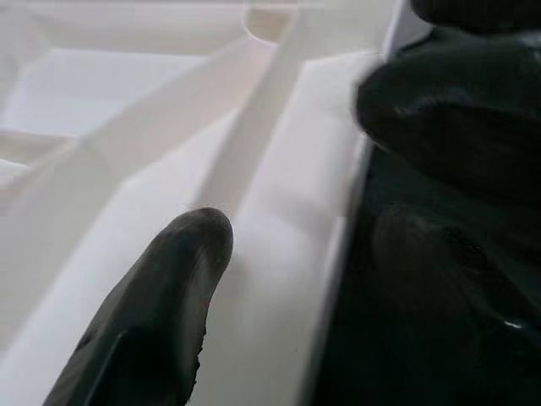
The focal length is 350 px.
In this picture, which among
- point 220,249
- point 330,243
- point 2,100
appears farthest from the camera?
point 2,100

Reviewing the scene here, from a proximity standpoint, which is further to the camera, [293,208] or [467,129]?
[293,208]

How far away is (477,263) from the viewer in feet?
0.212

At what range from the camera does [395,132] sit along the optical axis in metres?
0.079

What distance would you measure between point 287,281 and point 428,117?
6.8cm

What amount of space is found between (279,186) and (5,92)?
19.6 centimetres

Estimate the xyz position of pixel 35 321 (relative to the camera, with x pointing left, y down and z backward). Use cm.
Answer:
(8.6, 4.3, -12.4)

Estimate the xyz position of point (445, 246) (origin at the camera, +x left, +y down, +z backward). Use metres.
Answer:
(-0.036, 0.009, -0.070)

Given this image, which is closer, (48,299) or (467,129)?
(467,129)

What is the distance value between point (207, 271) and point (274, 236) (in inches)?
2.21

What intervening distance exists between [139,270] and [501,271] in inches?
2.66

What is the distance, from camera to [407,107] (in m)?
0.073

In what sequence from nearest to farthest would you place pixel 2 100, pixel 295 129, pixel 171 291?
pixel 171 291, pixel 295 129, pixel 2 100

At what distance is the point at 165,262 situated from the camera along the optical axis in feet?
0.217

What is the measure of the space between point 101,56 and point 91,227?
142 mm

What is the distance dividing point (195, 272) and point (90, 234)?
9.9 centimetres

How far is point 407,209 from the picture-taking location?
90 millimetres

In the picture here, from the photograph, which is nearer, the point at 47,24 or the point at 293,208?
the point at 293,208

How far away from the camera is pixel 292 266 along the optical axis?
11.9cm

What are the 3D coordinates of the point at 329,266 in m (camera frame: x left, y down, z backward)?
(-0.018, 0.021, -0.112)

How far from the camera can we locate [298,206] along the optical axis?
0.451ft

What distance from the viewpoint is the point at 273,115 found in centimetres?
16.5

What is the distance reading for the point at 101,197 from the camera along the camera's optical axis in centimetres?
15.4
